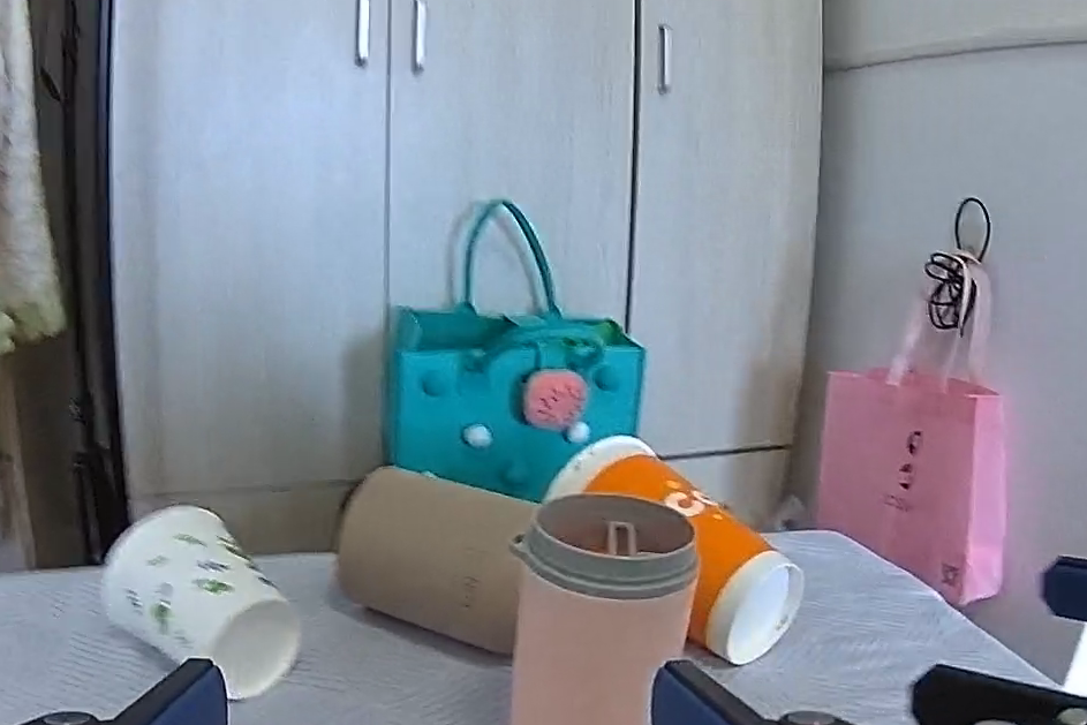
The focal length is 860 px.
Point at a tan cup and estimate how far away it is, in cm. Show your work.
Location: (422, 549)
Edge pixels: (416, 625), (454, 483)
Span in the image = sqrt((454 - 416)^2 + (625 - 483)^2) = 147 px
True span: about 7.2 cm
Distance from the camera = focal length * true span / span in the image = 860 * 7.2 / 147 = 42.1 cm
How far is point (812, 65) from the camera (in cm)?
114.5
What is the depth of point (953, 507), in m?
0.900
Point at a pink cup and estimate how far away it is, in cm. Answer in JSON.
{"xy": [608, 565], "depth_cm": 26.8}
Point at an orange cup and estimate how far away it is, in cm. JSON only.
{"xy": [749, 590], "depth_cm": 38.9}
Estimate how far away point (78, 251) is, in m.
1.049
